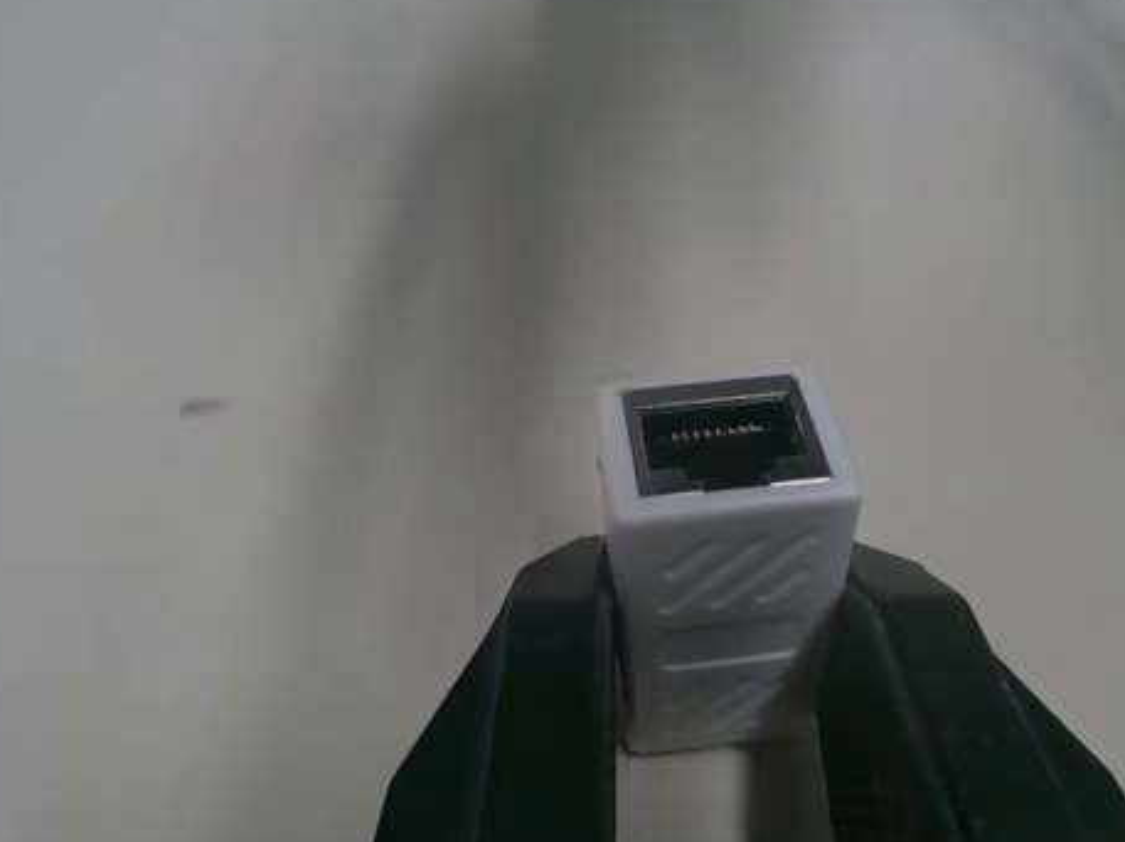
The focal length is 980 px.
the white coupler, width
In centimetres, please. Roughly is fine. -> 2
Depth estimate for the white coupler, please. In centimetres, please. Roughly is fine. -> 8
